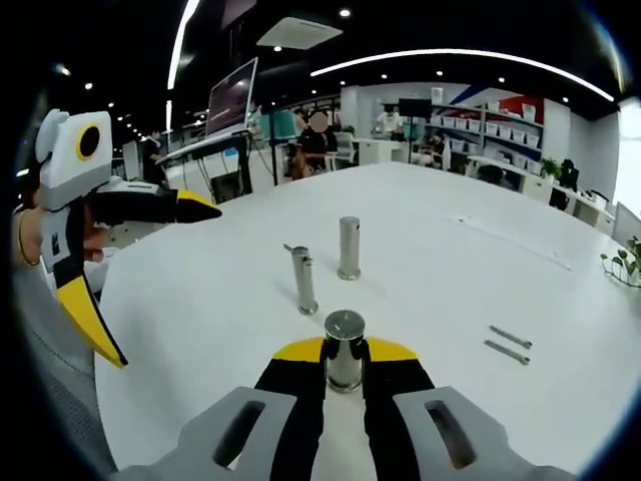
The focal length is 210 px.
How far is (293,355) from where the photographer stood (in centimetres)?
8.7

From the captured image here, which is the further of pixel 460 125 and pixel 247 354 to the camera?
pixel 460 125

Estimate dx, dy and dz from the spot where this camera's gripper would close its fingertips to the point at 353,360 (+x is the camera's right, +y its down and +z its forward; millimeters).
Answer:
(6, 2, -21)

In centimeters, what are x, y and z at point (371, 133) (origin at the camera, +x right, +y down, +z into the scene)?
(96.6, -288.2, 494.0)

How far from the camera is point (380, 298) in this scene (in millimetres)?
198

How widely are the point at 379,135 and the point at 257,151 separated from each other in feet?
11.137

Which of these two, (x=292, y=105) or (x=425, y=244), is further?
(x=292, y=105)

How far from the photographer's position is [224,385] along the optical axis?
115 mm

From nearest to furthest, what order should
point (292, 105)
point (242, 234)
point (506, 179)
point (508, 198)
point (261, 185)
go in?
point (242, 234)
point (508, 198)
point (261, 185)
point (506, 179)
point (292, 105)

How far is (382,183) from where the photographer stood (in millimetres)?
585

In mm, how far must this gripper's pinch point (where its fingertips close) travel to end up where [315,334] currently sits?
44

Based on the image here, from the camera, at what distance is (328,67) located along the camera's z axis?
3665 millimetres

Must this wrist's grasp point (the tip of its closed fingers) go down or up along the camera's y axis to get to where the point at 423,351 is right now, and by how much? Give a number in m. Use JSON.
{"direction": "down", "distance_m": 0.022}

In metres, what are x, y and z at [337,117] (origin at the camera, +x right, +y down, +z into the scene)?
(0.088, -3.650, 5.340)

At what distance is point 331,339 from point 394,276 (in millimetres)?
145

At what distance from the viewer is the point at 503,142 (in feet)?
10.511

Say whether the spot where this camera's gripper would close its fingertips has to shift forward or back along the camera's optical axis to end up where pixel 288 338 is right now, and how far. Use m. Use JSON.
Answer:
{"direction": "forward", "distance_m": 0.034}

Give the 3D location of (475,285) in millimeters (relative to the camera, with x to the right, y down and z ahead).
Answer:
(162, 46, 201)

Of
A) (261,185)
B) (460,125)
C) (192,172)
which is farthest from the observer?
(460,125)

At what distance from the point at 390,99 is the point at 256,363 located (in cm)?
610.0

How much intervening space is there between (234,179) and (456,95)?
209.30 inches

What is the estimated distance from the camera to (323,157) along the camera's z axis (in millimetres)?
2265

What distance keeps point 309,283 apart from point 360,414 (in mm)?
108

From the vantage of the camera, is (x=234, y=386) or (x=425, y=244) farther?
(x=425, y=244)

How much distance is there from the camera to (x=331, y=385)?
12.0 centimetres

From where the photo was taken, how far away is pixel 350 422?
0.320ft

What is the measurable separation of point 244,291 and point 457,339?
212 millimetres
